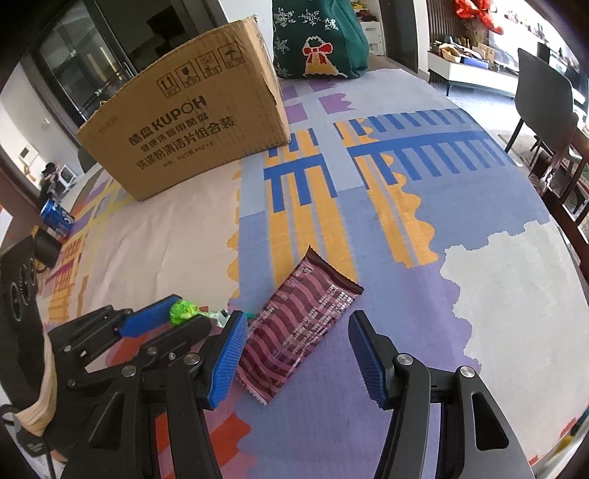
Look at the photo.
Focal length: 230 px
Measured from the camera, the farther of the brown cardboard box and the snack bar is the brown cardboard box.
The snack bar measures 39 millimetres across.
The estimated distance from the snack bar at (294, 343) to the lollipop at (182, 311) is 78 millimetres.
